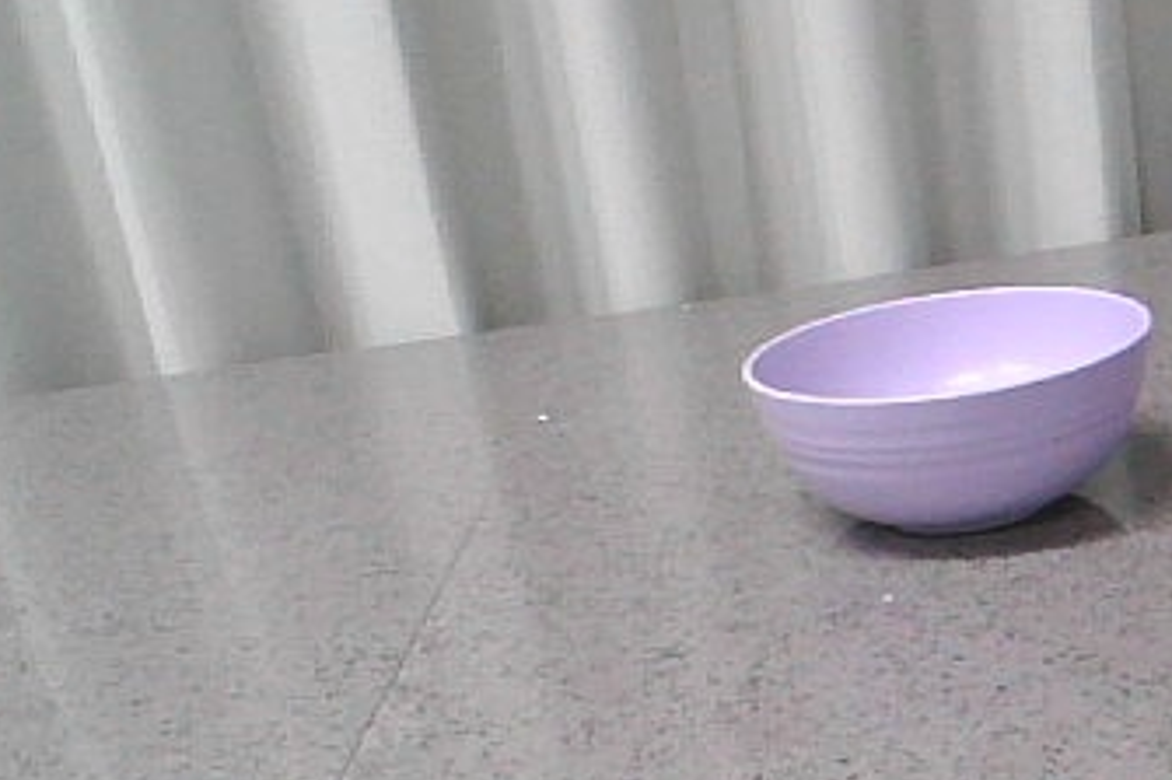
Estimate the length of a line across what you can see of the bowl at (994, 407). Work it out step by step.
Actual span ~ 11.6 cm
Edge pixels: (771, 435), (1139, 389)
Span in pixels = sqrt((1139 - 771)**2 + (435 - 389)**2) = 371 px
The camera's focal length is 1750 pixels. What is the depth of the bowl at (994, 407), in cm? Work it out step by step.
Depth = focal length * actual span / span in pixels = 1750 * 11.6 / 371 = 54.7 cm
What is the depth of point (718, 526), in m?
0.614
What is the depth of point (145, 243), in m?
0.974
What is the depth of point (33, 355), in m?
1.019
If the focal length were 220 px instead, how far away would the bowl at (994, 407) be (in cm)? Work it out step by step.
Depth = focal length * actual span / span in pixels = 220 * 11.6 / 371 = 6.9 cm
